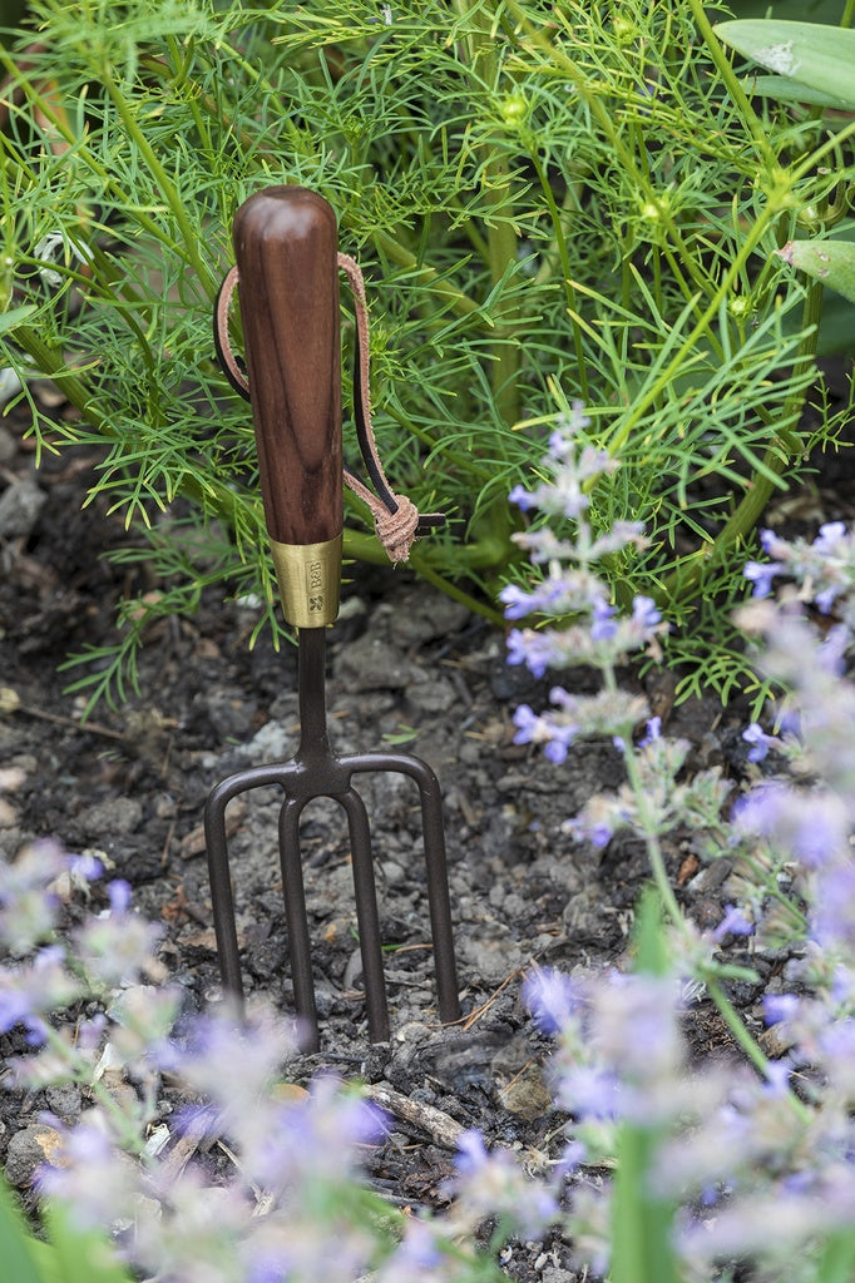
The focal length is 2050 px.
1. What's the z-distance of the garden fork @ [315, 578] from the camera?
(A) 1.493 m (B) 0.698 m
(B)
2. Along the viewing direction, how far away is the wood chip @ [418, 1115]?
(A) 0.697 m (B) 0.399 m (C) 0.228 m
(A)
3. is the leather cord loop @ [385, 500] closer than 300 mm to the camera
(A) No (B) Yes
(A)
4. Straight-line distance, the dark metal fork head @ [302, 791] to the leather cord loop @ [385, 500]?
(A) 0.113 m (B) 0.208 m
(A)
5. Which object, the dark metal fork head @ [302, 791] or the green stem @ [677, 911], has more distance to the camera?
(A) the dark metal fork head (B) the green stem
(A)
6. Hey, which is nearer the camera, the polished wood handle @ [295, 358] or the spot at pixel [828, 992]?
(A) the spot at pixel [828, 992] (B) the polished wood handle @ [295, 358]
(A)
